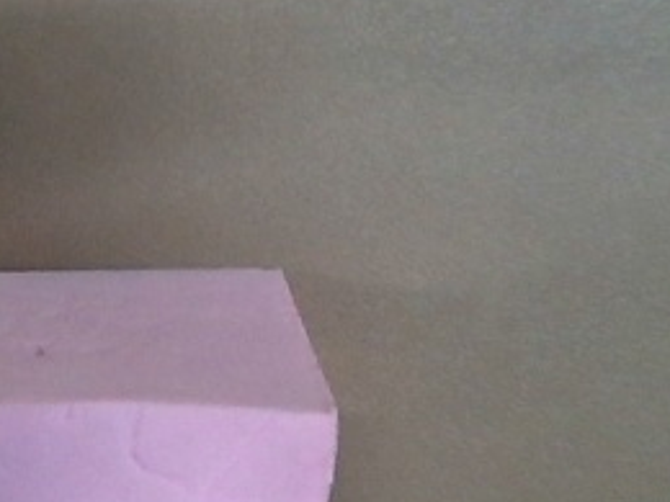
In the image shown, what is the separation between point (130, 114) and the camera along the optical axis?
0.165 meters

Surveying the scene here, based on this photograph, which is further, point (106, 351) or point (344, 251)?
point (344, 251)

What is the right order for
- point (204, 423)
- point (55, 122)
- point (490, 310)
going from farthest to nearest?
point (490, 310) → point (55, 122) → point (204, 423)

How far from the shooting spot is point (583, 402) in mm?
193

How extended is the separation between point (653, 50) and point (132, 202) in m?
0.090

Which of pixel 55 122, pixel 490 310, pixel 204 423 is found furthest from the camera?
pixel 490 310

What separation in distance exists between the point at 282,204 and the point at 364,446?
0.162ft

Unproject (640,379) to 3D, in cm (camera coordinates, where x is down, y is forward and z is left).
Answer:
(2.3, 19.2, -5.3)

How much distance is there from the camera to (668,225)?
18.3 cm

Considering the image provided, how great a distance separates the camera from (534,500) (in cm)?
19.9

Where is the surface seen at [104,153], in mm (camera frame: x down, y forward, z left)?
(-17, 167, 39)

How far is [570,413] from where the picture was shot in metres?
0.193

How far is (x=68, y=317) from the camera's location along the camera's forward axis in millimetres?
144

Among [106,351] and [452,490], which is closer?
[106,351]

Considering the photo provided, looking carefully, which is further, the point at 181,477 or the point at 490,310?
the point at 490,310

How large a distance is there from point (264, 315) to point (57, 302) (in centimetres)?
3.2

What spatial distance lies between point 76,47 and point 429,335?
0.080 meters

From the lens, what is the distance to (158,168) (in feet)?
0.553

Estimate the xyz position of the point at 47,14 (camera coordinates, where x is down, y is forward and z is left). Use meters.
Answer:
(-0.039, 0.158, 0.047)

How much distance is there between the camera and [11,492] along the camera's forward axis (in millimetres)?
118

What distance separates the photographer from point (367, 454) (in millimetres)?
192

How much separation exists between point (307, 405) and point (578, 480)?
9.0cm

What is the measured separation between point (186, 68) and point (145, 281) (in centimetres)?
3.6
